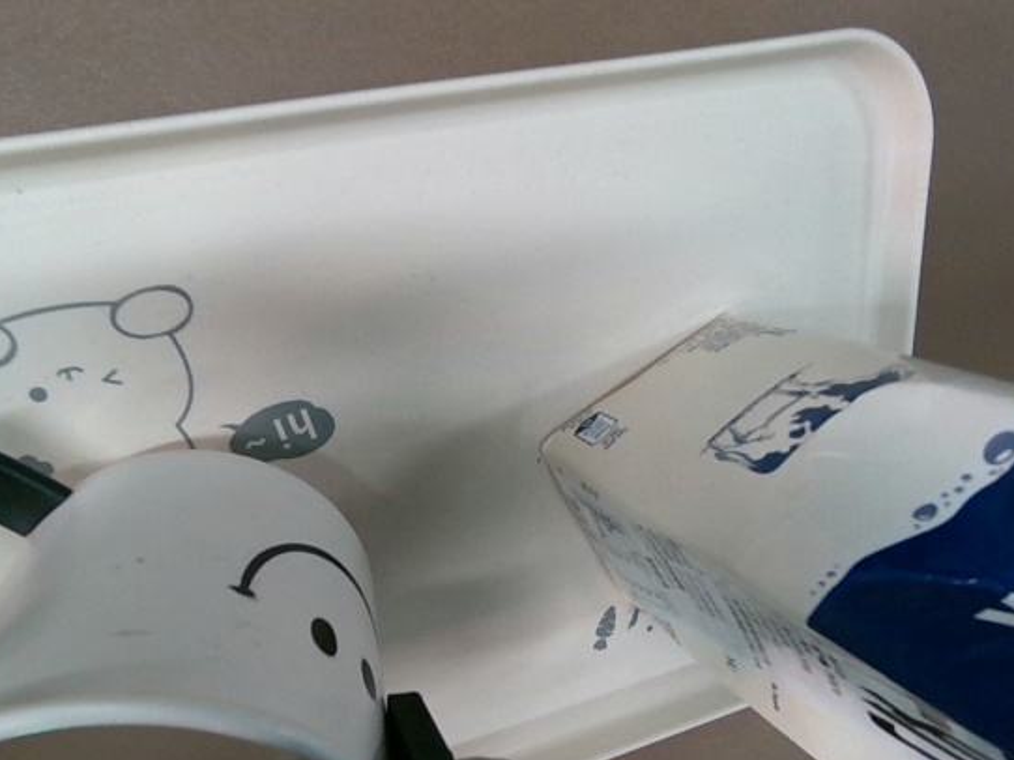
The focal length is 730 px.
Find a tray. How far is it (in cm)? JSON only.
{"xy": [365, 291], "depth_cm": 19.0}
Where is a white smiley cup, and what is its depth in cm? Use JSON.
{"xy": [178, 637], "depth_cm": 12.2}
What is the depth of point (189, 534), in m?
0.147
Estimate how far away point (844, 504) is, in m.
0.134
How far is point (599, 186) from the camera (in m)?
0.199
